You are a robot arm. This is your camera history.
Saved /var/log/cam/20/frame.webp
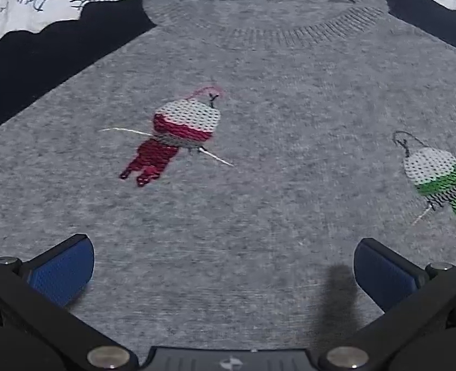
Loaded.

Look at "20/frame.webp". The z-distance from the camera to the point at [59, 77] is 24.0 cm.
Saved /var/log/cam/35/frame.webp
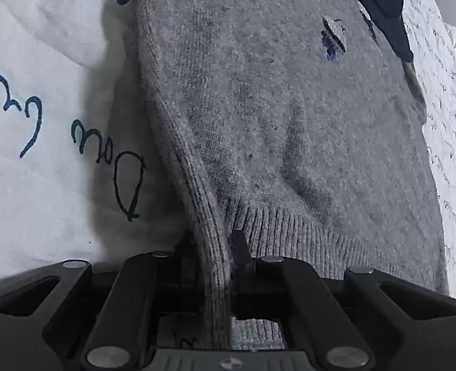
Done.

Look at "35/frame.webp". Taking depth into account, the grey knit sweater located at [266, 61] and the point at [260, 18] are 2.8 cm apart.
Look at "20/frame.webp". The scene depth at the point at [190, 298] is 15.3 cm.
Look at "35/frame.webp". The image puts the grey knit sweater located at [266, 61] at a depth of 19.5 cm.
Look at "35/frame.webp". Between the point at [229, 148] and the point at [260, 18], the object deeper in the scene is the point at [260, 18].
